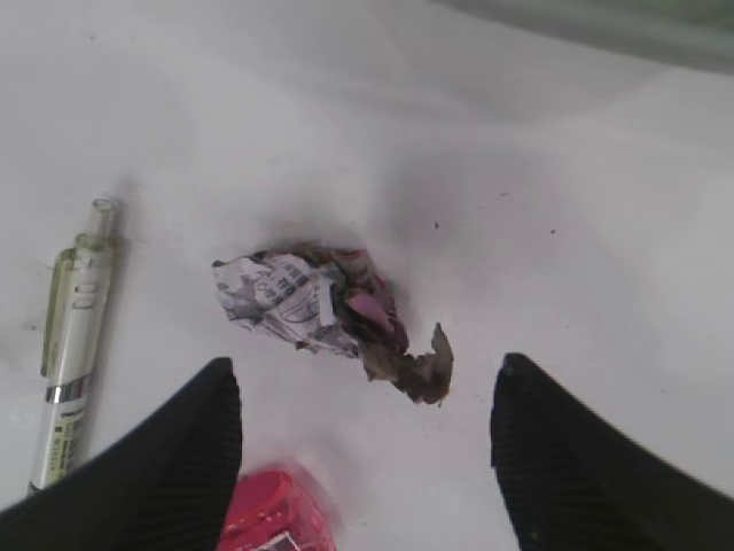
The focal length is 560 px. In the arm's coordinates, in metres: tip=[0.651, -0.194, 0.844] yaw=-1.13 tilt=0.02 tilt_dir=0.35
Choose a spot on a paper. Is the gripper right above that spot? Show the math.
Paper: pixel (350, 297)
Where the gripper would land: (361, 309)
Gap right in the image ≈ -0.003 m
Gap up in the image ≈ 0.003 m
Image right, in the arm's axes = (cos(yaw), sin(yaw)) = (cos(-1.13), sin(-1.13)) = (0.427, -0.904)
Image up, in the arm's axes = (-sin(yaw), cos(yaw)) = (0.904, 0.427)
Move = gap right × image right + gap up × image up = -0.003 × (0.427, -0.904) + 0.003 × (0.904, 0.427) = (0.001, 0.004) m
New position = tip + move = (0.651, -0.194) + (0.001, 0.004) = (0.652, -0.190) m
Length of the move = √(0.001² + 0.004²) = 0.004 m
Lined up (within 0.02 m)? 0.004 < 0.02, so yes
